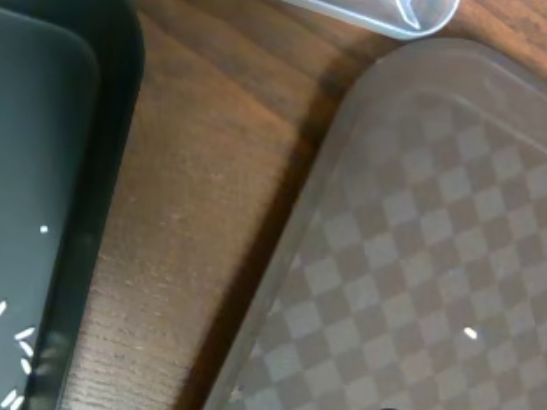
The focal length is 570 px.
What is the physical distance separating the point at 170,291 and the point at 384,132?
0.098 metres

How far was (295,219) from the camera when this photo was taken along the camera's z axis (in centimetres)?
20.8

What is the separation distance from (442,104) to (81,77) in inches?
5.25

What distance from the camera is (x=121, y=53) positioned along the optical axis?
168mm

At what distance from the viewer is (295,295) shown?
8.30 inches

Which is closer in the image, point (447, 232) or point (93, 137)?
point (93, 137)

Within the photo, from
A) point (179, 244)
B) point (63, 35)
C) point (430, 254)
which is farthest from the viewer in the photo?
point (430, 254)

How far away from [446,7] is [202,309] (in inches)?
5.49

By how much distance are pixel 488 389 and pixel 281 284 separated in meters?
0.102

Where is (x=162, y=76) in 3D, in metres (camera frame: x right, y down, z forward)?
(-0.038, -0.044, 0.193)

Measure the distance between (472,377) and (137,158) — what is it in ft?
0.525

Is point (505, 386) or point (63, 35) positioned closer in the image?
point (63, 35)

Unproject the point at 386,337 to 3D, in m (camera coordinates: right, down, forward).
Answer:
(0.043, 0.051, 0.224)

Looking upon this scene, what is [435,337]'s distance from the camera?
0.760ft

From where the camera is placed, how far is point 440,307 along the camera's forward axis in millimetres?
232

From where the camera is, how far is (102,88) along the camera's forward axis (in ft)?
0.596

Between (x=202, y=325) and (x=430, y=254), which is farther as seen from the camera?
(x=430, y=254)

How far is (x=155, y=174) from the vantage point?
0.638 feet

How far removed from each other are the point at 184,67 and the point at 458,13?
10.9 cm

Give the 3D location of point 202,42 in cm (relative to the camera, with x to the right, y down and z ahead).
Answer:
(-2.5, -5.6, 19.8)

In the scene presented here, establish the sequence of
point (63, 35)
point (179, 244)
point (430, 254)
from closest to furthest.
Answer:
point (63, 35), point (179, 244), point (430, 254)

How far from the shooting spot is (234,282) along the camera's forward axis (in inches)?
8.10

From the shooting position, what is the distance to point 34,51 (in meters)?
0.175
